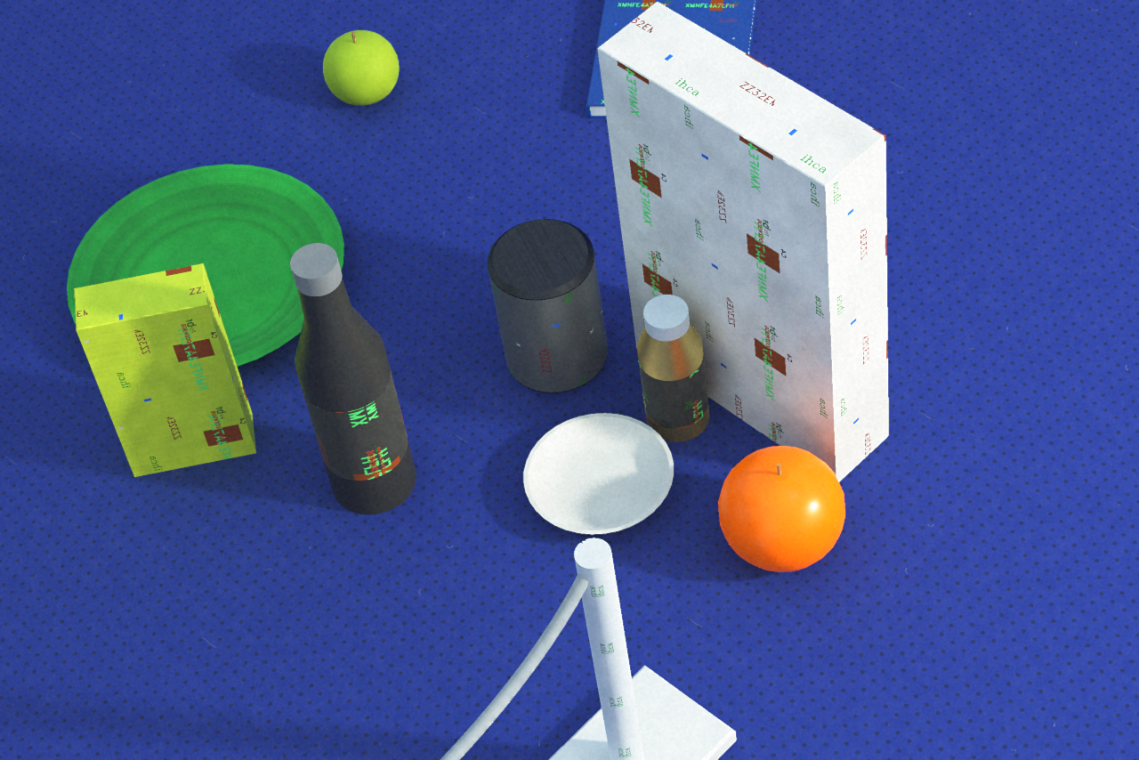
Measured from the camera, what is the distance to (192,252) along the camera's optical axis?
1.909 m

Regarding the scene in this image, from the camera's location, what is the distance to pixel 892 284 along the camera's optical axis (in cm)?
182.2

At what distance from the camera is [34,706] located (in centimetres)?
166.9

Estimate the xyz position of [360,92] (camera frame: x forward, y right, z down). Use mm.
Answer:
(1963, -163, -225)

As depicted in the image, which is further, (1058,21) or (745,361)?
(1058,21)

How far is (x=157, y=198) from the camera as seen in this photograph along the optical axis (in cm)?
193.1

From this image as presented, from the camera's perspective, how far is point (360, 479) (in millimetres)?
1708

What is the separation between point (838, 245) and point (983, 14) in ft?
1.715

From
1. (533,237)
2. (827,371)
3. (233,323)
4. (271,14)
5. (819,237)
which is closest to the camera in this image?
(819,237)

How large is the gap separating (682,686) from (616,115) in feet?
1.217

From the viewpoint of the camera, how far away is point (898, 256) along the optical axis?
6.030ft

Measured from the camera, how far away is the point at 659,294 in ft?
5.673

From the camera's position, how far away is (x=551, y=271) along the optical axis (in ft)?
5.631

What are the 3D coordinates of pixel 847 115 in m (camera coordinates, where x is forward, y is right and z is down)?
(1.520, 0.168, -0.160)

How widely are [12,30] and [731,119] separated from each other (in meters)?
0.810

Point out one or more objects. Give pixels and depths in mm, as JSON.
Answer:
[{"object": "bowl", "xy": [598, 473], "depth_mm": 1737}, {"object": "bottle", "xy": [349, 391], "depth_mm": 1636}]

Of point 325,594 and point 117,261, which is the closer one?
point 325,594

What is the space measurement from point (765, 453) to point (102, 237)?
22.48 inches
